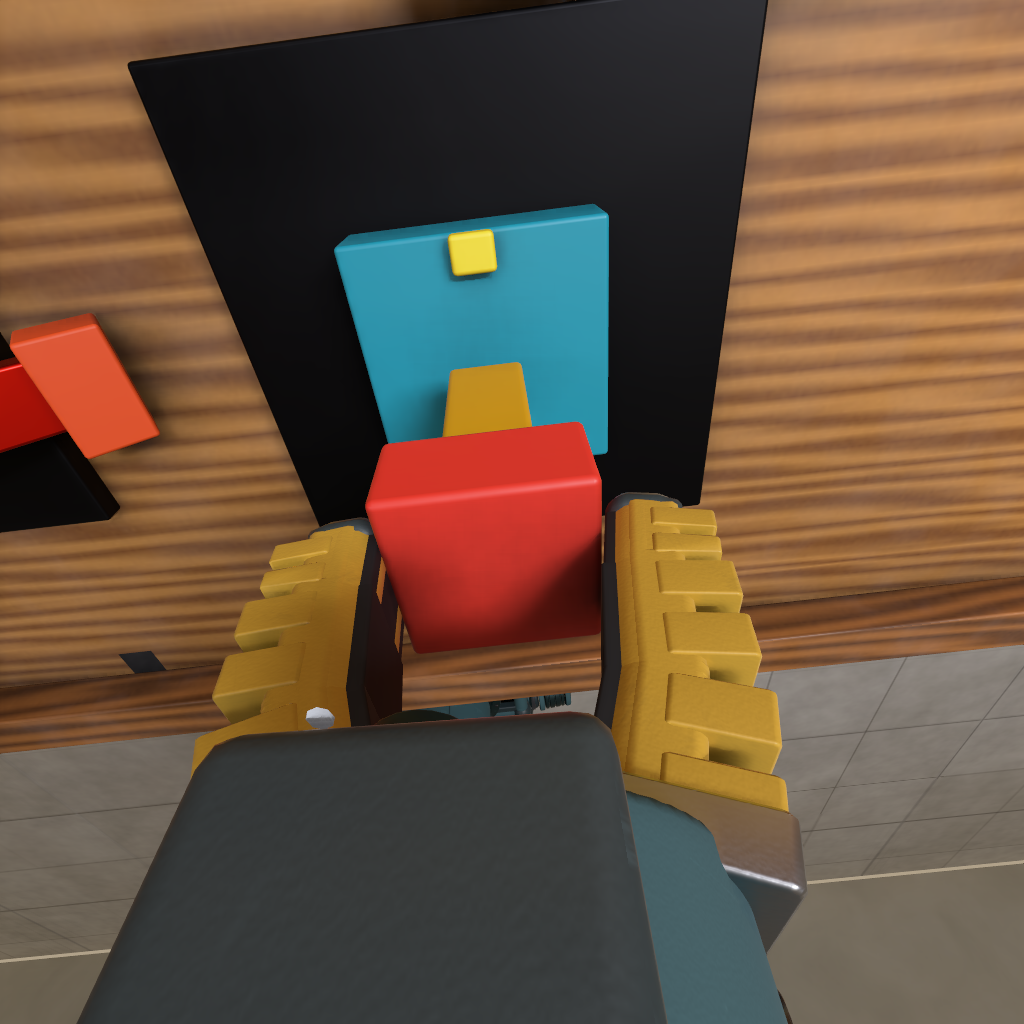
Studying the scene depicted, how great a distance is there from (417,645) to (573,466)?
0.07m

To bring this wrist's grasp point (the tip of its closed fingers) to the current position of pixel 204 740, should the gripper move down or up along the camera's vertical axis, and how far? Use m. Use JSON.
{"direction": "down", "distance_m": 0.019}

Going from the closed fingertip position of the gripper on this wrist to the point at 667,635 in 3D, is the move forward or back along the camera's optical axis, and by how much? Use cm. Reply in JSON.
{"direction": "back", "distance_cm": 3.9}

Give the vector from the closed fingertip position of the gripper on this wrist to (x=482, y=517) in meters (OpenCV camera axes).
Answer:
(-0.003, -0.016, -0.013)

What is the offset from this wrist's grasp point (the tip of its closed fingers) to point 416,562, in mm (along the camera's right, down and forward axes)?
(-19, -6, -6)

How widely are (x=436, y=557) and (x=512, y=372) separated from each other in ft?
0.31

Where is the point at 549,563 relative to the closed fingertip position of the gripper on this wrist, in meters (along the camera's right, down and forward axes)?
(0.013, -0.005, -0.004)

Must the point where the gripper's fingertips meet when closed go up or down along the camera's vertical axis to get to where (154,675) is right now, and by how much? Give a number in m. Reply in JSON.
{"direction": "down", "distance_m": 0.113}

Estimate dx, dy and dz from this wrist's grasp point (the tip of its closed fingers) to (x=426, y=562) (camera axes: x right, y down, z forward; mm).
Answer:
(-16, -6, -6)

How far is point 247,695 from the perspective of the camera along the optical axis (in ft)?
0.30

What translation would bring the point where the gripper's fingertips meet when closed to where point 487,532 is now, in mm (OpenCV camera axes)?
(-2, -13, -10)

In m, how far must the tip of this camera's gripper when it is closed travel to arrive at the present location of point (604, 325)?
0.15

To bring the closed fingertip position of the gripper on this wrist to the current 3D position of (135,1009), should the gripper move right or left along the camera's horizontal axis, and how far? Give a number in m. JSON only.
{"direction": "left", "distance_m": 0.016}

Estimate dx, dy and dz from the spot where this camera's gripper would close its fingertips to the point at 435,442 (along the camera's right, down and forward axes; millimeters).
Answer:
(-15, -35, 3)

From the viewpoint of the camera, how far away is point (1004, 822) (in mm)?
2641

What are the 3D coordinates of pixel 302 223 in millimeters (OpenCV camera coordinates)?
(-91, -126, 229)

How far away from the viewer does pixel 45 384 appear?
9.30 inches

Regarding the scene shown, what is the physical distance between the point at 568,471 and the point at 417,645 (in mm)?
64

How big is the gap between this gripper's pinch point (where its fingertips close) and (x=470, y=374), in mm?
96

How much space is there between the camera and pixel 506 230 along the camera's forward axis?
20.7cm
